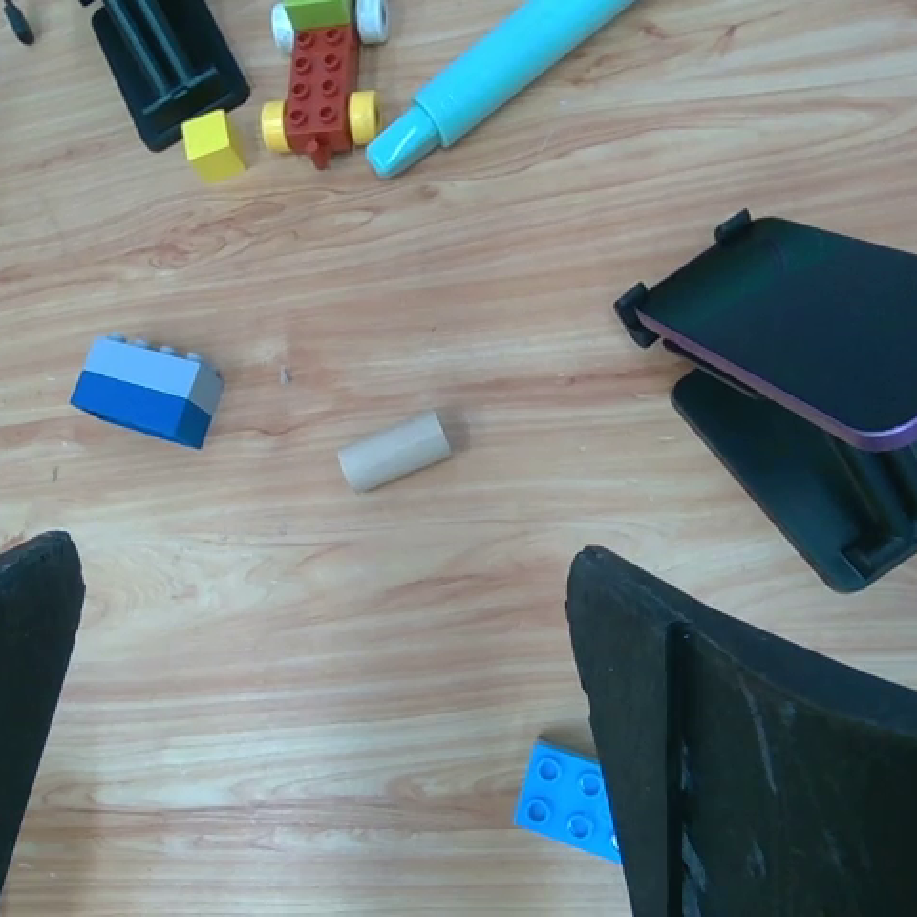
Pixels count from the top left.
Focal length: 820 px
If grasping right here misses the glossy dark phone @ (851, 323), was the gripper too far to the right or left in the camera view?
left
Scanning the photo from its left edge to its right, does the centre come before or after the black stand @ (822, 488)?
before
